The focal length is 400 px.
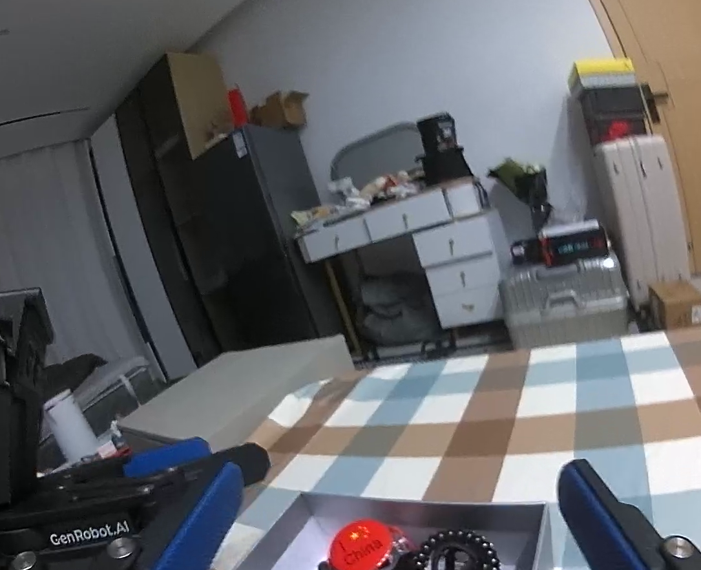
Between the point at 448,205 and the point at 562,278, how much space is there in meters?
0.594

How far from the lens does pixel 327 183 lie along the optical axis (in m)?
2.411

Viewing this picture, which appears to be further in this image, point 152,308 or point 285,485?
point 152,308

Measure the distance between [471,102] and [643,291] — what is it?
126.7cm

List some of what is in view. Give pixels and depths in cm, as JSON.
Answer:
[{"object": "checked tablecloth", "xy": [682, 417], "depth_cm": 24.8}, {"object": "red round badge", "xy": [360, 547], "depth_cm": 20.5}]

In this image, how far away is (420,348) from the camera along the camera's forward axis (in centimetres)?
189.7

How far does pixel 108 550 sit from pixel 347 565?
0.603 feet

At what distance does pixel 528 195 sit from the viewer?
1706 mm

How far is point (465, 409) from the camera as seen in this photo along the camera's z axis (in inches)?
16.70

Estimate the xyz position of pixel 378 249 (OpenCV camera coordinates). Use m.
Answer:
(0.160, -0.207, 2.332)

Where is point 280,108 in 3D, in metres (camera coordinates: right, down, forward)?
(-0.448, -1.084, 2.245)

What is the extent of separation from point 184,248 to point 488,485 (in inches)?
104.16

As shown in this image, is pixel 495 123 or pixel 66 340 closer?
pixel 495 123

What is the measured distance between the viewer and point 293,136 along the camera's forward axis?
2.360m

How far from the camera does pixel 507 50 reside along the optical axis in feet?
5.592

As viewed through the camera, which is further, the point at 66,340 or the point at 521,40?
the point at 66,340

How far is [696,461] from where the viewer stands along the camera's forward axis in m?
0.195

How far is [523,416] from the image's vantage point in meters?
0.366
